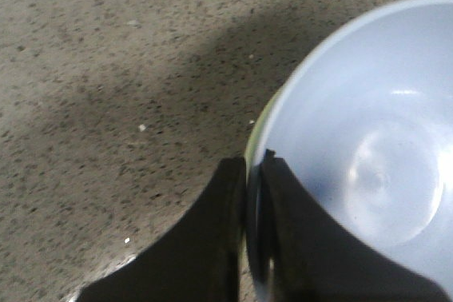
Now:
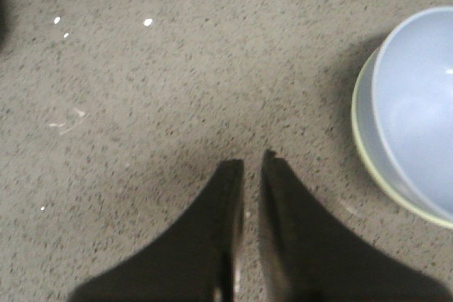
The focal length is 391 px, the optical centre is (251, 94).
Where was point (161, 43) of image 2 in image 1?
out of view
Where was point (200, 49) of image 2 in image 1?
[14, 99]
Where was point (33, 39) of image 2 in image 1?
out of view
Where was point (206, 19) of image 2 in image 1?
[17, 50]
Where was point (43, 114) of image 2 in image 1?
out of view
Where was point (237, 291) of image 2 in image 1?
out of view
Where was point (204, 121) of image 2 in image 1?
[35, 210]
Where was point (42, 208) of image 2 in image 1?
out of view
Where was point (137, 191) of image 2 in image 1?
out of view
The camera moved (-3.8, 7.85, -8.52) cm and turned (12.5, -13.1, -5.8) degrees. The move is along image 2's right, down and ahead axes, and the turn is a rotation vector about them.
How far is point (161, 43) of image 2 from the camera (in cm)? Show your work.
Match in image 1: out of view, so can't triangulate
Depth ≈ 32.0 cm
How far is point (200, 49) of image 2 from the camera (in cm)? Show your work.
Match in image 1: (14, 99)
Lens distortion: small
Corrected for the turn = (14, 99) rotated by (-12.5, 13.1, 5.8) degrees = (116, 163)
Shift in y = 163 - 49 = 114 px
Pixels from centre = 163 - 94 = 69 px
Depth = (focal length · move down - pixels from centre · move ahead) / shift = (391 · 7.85 - 69 · (-8.52)) / 114 = (3069.35 - (-587.88)) / 114 = 3657.23 / 114 = 32.1 cm
